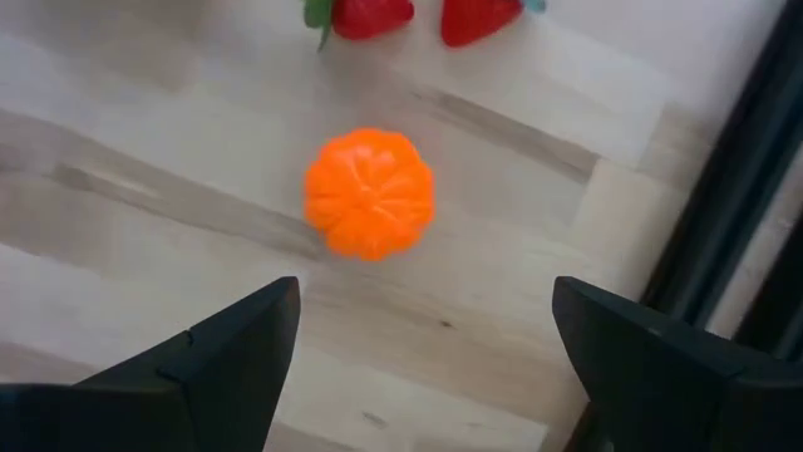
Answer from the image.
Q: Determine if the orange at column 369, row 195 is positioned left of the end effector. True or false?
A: True
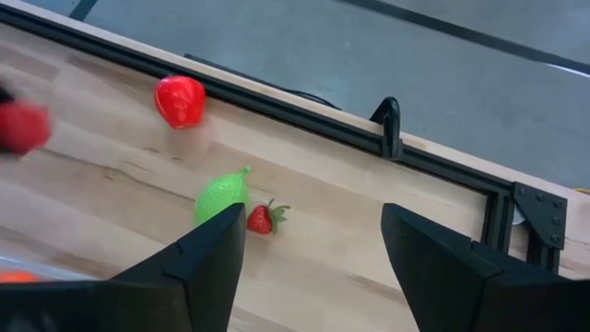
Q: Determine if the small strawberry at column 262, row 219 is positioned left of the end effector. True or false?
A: True
